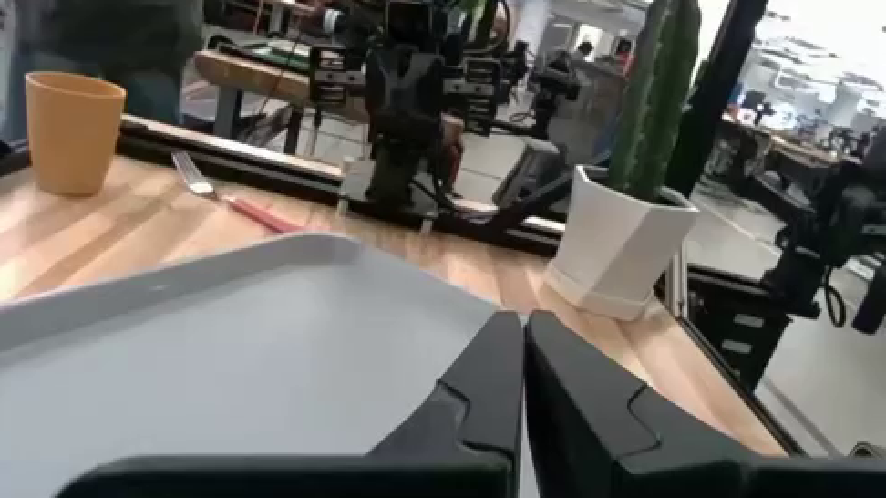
[INFO] physical length of the cup: 4.8 inches
[INFO] shallower of the cup and the fork: The cup
